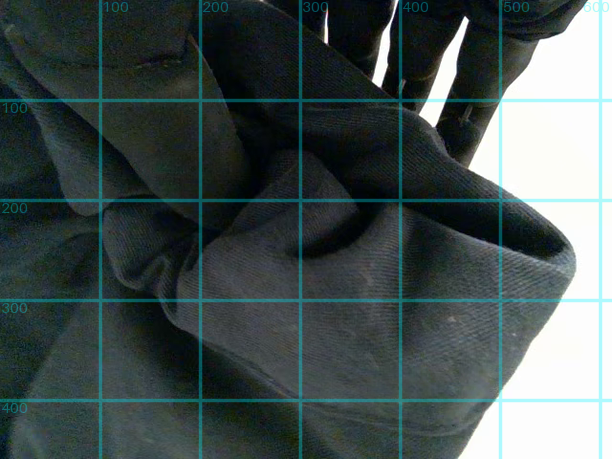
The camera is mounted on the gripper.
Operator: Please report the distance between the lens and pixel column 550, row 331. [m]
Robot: 0.483 m
